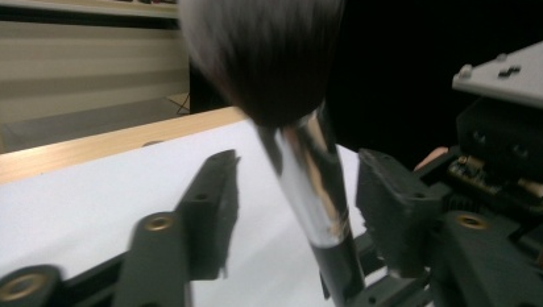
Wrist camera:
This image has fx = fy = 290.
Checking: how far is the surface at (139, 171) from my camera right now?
350 mm
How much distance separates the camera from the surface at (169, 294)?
49 mm
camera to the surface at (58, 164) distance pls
368 mm
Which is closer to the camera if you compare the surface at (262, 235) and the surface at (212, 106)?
The surface at (262, 235)
